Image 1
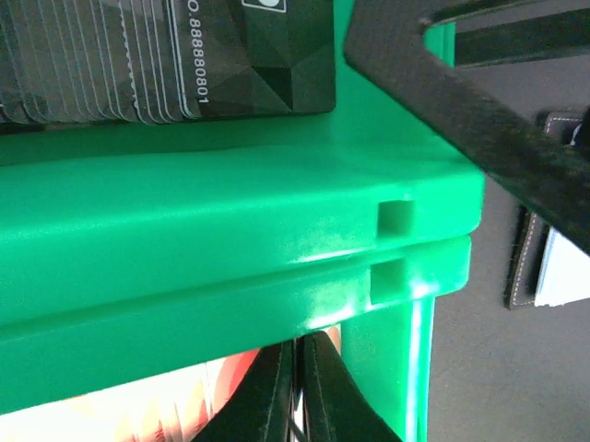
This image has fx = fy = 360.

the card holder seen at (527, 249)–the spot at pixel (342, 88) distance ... 14 centimetres
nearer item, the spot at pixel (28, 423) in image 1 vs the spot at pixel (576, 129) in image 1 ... the spot at pixel (28, 423) in image 1
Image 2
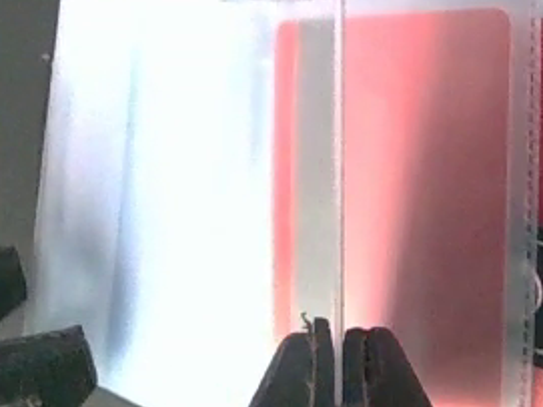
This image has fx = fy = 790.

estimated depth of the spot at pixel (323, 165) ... 15 centimetres
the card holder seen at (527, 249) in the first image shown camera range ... 19 centimetres
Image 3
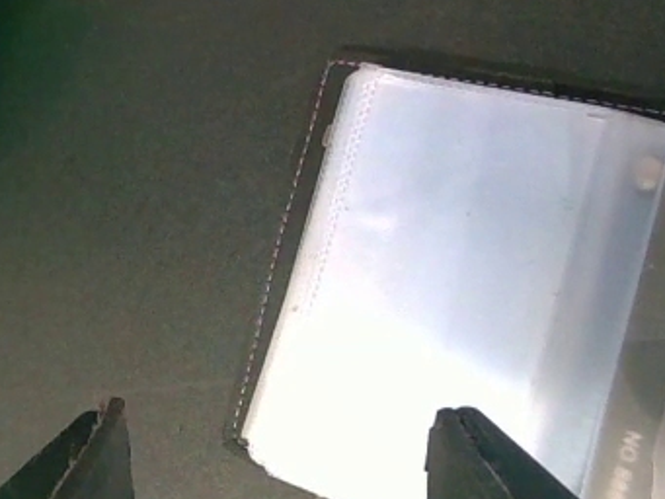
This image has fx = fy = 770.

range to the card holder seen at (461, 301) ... 16 centimetres
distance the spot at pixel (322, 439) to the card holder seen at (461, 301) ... 4 centimetres
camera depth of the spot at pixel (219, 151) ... 20 centimetres
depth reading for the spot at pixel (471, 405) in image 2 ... 13 centimetres
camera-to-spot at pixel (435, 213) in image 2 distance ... 13 centimetres
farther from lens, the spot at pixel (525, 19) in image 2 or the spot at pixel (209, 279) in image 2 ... the spot at pixel (209, 279) in image 2
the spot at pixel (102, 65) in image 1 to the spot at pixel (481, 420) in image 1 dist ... 26 centimetres
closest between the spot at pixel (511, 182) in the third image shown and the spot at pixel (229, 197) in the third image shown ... the spot at pixel (511, 182) in the third image shown
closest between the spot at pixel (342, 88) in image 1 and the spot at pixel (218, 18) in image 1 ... the spot at pixel (218, 18) in image 1
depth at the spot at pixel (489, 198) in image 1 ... 17 centimetres
